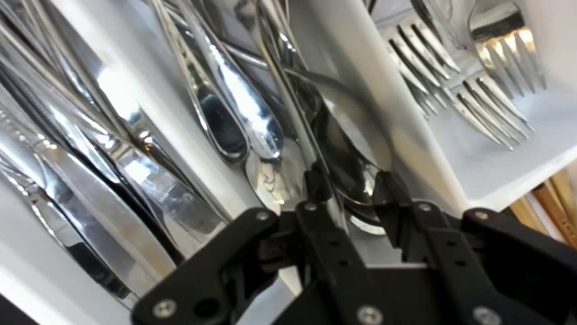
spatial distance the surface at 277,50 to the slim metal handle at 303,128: 1.6 inches.
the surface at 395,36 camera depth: 6.7 inches.
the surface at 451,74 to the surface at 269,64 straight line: 3.8 inches.
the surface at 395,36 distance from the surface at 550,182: 5.3 inches.
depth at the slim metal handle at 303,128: 6.7 inches.
